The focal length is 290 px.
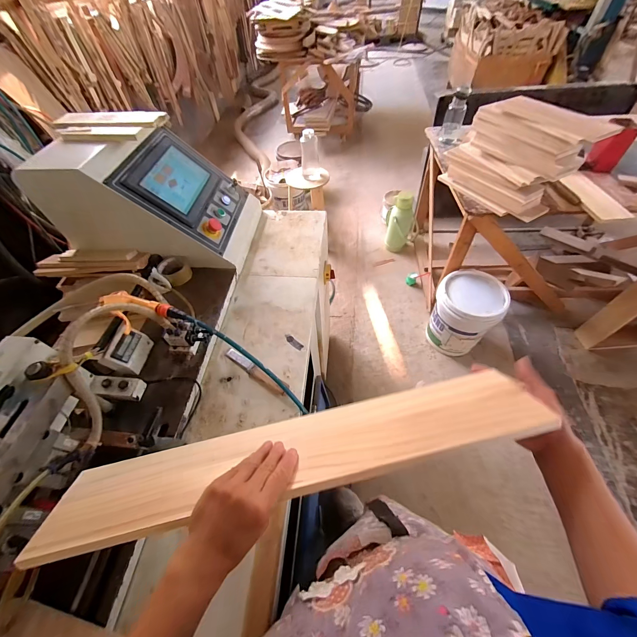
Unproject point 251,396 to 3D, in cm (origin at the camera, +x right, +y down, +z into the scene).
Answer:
(-15.1, 17.6, 64.5)

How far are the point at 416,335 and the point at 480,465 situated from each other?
66.5cm

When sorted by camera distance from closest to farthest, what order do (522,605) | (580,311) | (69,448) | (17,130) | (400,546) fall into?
(522,605), (400,546), (69,448), (17,130), (580,311)

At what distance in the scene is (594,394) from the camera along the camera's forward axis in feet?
4.668

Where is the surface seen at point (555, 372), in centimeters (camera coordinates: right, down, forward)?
(126.1, 28.7, 152.5)

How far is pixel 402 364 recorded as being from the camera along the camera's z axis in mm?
1516

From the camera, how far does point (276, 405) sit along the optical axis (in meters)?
0.629

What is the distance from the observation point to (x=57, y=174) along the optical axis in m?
0.774

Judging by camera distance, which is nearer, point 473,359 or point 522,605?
point 522,605

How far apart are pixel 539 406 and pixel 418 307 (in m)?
1.359

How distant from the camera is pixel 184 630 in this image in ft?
0.880

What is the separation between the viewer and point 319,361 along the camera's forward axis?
123.2 cm

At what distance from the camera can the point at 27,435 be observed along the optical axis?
0.429 m

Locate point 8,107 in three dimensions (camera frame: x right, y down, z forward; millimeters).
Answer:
(-1117, -760, 1034)

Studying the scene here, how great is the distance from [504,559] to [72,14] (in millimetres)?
2879

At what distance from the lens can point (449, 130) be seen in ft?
4.614

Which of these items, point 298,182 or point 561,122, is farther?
point 298,182

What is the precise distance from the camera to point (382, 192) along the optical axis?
2425 mm

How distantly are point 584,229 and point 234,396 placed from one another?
2.403 meters

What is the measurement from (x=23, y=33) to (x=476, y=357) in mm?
2780

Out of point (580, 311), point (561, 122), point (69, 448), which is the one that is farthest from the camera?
point (580, 311)

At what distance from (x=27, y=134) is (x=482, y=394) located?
171.5 centimetres

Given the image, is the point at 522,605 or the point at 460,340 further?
the point at 460,340
